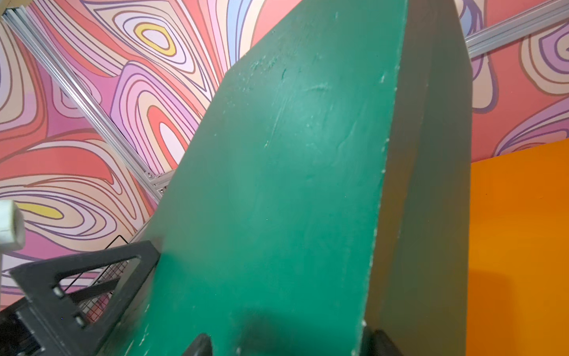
**the depth at the point at (553, 32)?
(1) 43 cm (2) 9 cm (3) 20 cm (4) 93 cm**
1

**Tell me how far it is between the point at (188, 131) and the point at (367, 137).
(1) 7 cm (2) 32 cm (3) 70 cm (4) 15 cm**
3

**If I'm looking through this camera, how far away is the point at (188, 131)?
(1) 134 cm (2) 40 cm (3) 73 cm**
3

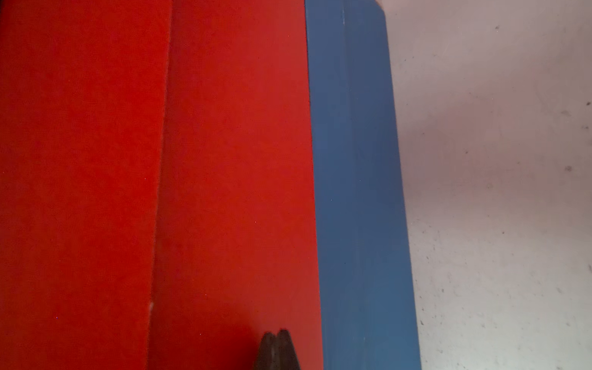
**the depth at the point at (433, 133)?
(1) 22 cm (2) 34 cm (3) 14 cm (4) 54 cm**
1

**Tell me how far it is between the point at (85, 135) and the point at (480, 338).
(1) 46 cm (2) 23 cm (3) 94 cm**
2

**If I'm looking through this camera, how far away is the point at (28, 77)?
(1) 1 cm (2) 12 cm (3) 6 cm (4) 3 cm**
3

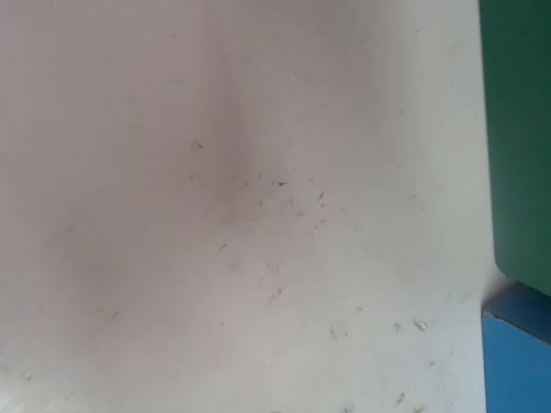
**the depth at the point at (317, 19)?
(1) 7 cm (2) 24 cm (3) 13 cm**
3

**Tell me how far it is between the point at (317, 19) and the point at (419, 16).
(1) 4 cm (2) 2 cm**
1

**If I'm looking through this camera, how far away is the point at (455, 361)?
(1) 10 cm (2) 3 cm (3) 19 cm (4) 5 cm**
3

